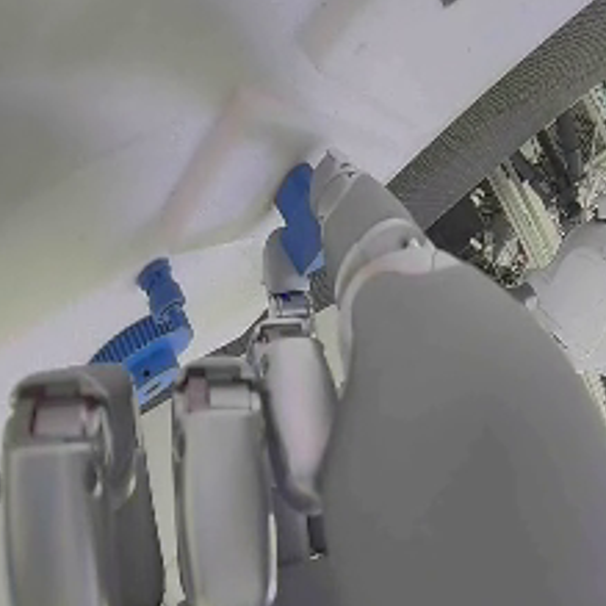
point (211, 244) camera range (centimeters) = 16.0
lens-to-point (303, 167) distance (centimeters) = 13.8
point (65, 192) camera distance (centimeters) = 8.2
farther target (point (225, 291), point (172, 239)) = point (225, 291)
depth at point (89, 333) (centimeters) = 14.8
est. distance point (225, 291) to point (391, 117) (centimeters) = 12.7
point (172, 239) distance from point (89, 333) (centimeters) = 5.3
